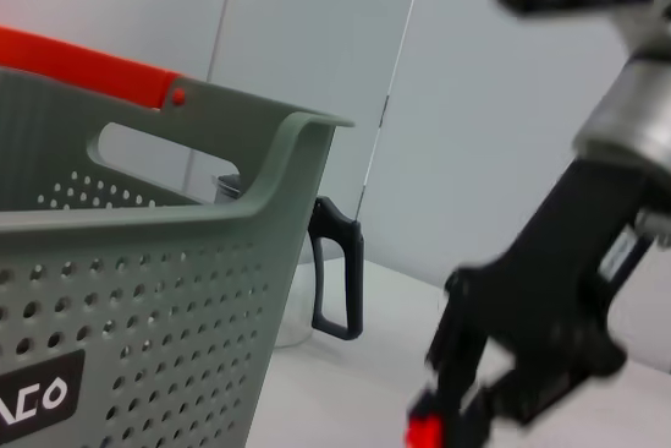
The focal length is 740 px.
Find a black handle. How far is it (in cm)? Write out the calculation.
Position in the image: (329, 224)
Opposite edges: (334, 206), (340, 338)
Apparent size = sqrt((340 - 334)^2 + (338 - 206)^2) = 132 px
True size ≈ 10.3 cm
Distance = focal length * true size / apparent size = 740 * 10.3 / 132 = 57.7 cm
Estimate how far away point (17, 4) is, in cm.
46.5
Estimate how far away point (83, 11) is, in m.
0.506
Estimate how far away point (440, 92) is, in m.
0.917
